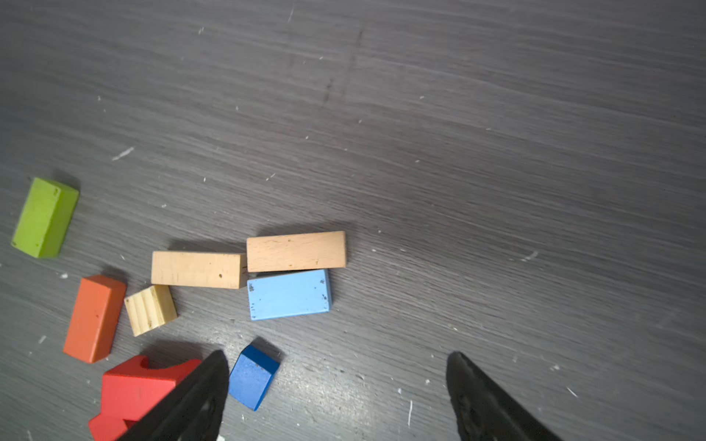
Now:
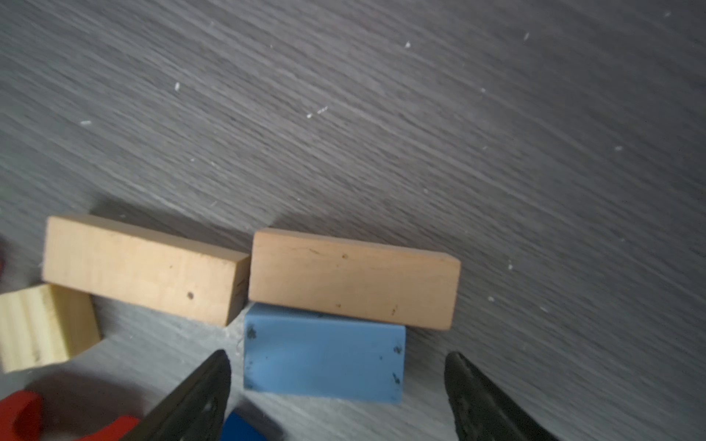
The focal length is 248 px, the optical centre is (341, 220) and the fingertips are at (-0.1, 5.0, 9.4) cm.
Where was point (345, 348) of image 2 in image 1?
[296, 286]
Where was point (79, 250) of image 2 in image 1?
[167, 264]
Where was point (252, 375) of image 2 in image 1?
[254, 310]
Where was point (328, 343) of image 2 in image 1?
[288, 285]
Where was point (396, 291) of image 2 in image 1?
[316, 252]
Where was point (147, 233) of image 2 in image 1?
[197, 251]
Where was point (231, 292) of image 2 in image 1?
[239, 270]
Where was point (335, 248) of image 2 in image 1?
[284, 238]
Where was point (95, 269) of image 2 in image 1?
[175, 272]
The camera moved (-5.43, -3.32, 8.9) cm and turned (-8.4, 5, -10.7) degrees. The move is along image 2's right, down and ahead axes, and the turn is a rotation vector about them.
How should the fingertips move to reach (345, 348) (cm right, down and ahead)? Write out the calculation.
Match in image 1: (296, 286)
Lens distortion: small
Corrected for the turn = (296, 286) rotated by (8.4, -5, 10.7) degrees = (267, 238)
Shift in y = 238 - 348 = -110 px
Pixels from centre = 238 - 220 = 18 px
Depth = (focal length * move down - pixels from centre * move ahead) / shift = (248 * (-3.32) - 18 * 8.9) / (-110) = (-823.36 - 160.2) / (-110) = -983.56 / (-110) = 8.9 cm
Right of the camera: about 0.1 cm
Down from the camera: about 4.3 cm
From the fingertips = (right, down, depth) - fingertips = (0.1, 4.3, 8.9) - (-0.1, 5.0, 9.4) = (0.2, -0.7, -0.5) cm
Would the fingertips close on that exact spot? yes
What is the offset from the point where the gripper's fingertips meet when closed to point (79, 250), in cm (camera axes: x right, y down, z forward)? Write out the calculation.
Match in image 1: (167, 264)
Lens distortion: small
Corrected for the turn = (167, 264) rotated by (8.4, -5, 10.7) degrees = (132, 192)
Shift in y = 192 - 250 = -58 px
Pixels from centre = 192 - 220 = -28 px
Depth = (focal length * move down - pixels from centre * move ahead) / shift = (248 * (-3.32) - (-28) * 8.9) / (-58) = (-823.36 - (-249.2)) / (-58) = -574.16 / (-58) = 9.9 cm
Right of the camera = (x - centre x) * depth / focal length = (79 - 341) * 9.9 / 248 = -10.5 cm
Down from the camera = (y - centre y) * depth / focal length = (250 - 220) * 9.9 / 248 = 1.2 cm
From the fingertips = (right, down, depth) - fingertips = (-10.5, 1.2, 9.9) - (-0.1, 5.0, 9.4) = (-10.4, -3.8, 0.5) cm
Would the fingertips close on that exact spot? no
